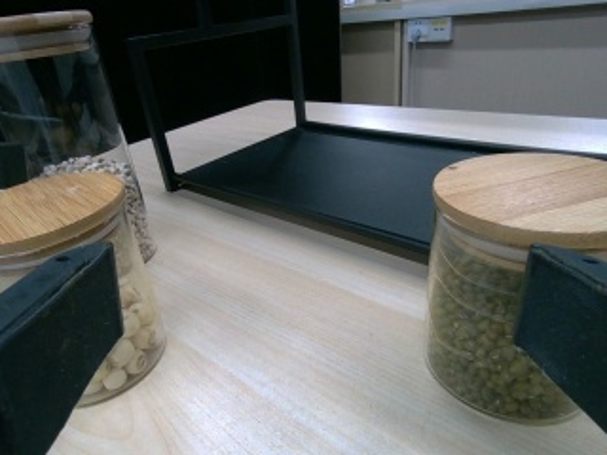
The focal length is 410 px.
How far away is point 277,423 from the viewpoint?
6.05 inches

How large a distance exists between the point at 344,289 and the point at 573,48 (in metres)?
1.72

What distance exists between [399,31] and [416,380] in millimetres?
2008

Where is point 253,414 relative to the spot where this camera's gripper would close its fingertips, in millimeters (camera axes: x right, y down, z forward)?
(-21, 66, 45)

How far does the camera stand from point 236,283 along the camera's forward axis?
237mm

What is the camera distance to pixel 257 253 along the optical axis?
0.870 ft

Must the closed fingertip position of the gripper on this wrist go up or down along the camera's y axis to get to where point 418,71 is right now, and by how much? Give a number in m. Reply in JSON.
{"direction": "up", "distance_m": 0.714}

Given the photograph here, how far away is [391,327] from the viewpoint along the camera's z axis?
195mm

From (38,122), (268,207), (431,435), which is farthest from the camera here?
(268,207)

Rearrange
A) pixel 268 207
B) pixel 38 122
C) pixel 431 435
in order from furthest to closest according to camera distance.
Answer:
pixel 268 207
pixel 38 122
pixel 431 435

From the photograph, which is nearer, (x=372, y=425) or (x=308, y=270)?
(x=372, y=425)

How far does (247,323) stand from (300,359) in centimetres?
3.7

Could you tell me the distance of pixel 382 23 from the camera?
1932 millimetres

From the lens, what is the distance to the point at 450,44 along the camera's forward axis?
5.805 feet

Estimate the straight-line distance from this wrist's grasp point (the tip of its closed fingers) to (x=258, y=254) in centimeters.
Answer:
15.3

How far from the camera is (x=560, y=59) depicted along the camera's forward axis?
5.064ft

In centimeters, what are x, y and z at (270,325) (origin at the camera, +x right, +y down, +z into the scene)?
(-1.7, 4.8, 20.3)

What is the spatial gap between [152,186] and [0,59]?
0.654 ft

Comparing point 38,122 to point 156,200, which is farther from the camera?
point 156,200

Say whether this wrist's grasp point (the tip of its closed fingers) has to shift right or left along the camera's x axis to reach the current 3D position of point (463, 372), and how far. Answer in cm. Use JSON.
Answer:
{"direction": "right", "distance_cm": 5.7}

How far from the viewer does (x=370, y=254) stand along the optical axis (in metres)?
0.25

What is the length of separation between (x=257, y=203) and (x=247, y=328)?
14.5cm

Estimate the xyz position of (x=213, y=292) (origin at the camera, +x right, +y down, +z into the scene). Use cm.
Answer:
(-5.1, 3.7, 22.9)

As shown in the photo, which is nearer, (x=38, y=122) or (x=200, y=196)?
(x=38, y=122)

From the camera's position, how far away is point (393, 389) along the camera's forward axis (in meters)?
0.16

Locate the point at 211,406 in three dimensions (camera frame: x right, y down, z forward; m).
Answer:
(-0.037, 0.071, 0.162)

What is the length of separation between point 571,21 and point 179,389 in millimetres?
1820
